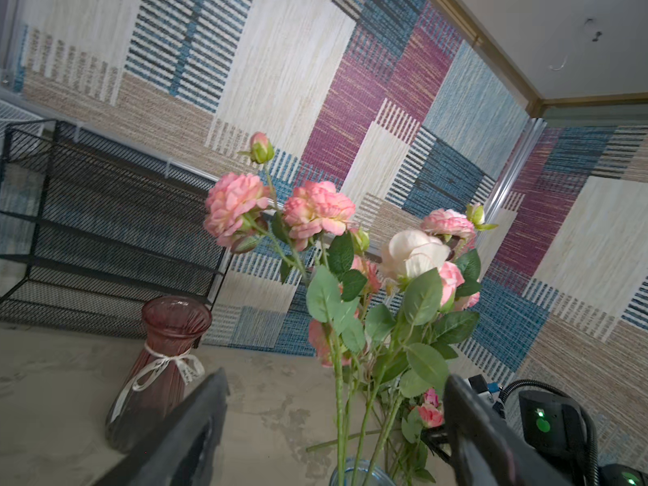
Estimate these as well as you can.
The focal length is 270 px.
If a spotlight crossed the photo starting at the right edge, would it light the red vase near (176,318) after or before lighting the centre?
After.
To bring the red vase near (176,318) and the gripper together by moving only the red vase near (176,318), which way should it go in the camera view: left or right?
Right.
